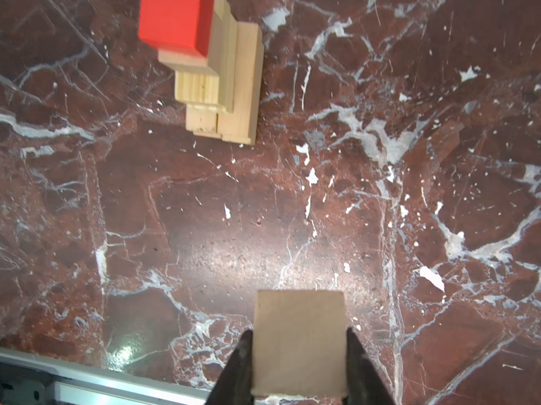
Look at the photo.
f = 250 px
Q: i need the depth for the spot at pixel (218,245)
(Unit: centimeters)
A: 24.7 cm
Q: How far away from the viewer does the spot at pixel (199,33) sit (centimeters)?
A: 13.1 cm
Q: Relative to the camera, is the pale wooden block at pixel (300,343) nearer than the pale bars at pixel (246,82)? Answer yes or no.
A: Yes
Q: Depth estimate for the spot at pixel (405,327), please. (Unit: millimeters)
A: 223 mm
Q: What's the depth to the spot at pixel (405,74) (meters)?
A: 0.191 m
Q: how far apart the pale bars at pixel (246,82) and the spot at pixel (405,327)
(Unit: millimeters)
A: 239 mm
